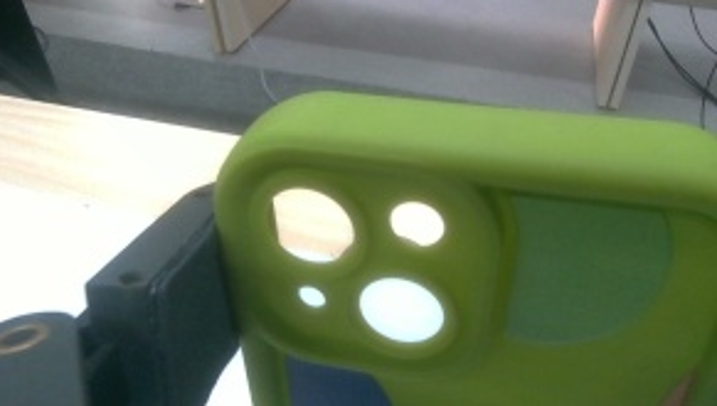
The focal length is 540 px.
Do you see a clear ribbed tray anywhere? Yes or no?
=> No
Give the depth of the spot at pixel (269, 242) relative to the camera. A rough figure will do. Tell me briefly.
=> Maybe 83 millimeters.
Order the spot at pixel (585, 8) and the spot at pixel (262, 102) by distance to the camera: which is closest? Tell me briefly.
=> That would be the spot at pixel (262, 102).
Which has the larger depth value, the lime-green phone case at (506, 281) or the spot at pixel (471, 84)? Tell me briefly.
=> The spot at pixel (471, 84) sits farther back.
